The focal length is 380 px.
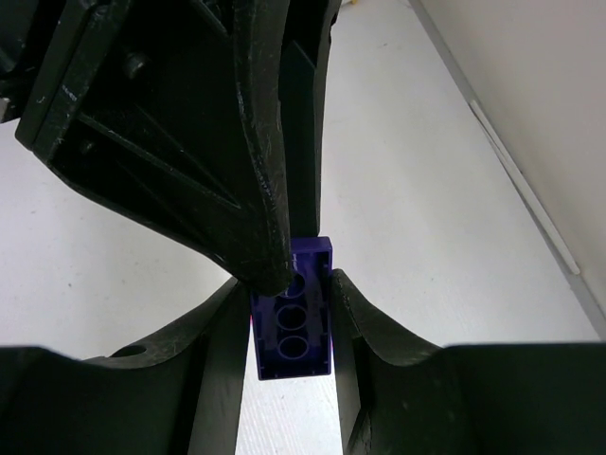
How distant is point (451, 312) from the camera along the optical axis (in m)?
0.380

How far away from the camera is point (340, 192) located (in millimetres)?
406

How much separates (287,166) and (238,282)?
1.79 inches

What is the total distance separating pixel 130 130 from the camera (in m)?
0.094

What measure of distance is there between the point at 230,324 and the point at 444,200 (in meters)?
0.366

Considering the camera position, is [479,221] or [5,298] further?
[479,221]

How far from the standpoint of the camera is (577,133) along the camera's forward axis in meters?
0.378

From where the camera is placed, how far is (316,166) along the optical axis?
137 millimetres

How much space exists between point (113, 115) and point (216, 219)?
0.127 ft

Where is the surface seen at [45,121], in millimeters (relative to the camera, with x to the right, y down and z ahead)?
(-63, -26, 89)

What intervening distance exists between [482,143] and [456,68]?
0.398ft

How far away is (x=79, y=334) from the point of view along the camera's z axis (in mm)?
339

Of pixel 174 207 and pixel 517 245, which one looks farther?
pixel 517 245

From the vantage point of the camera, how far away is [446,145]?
437mm

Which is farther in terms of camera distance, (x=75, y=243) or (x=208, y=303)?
(x=75, y=243)

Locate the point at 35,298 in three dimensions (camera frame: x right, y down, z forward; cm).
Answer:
(-25.1, 6.3, 34.5)

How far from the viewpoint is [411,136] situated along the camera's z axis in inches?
17.15

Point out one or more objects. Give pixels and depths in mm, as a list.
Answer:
- dark blue lego brick (295, 341): 153 mm
